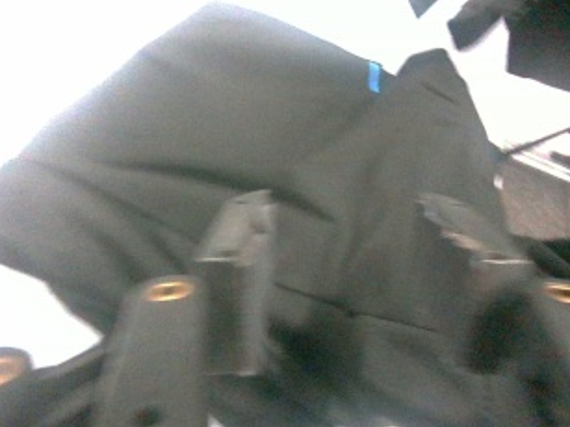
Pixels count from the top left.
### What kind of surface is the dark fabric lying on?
A bright white surface

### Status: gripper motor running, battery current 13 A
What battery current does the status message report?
13 A

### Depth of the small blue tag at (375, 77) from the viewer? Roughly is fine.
~238 mm

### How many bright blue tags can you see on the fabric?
There is one bright blue tag.

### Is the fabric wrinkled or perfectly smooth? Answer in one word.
Wrinkled

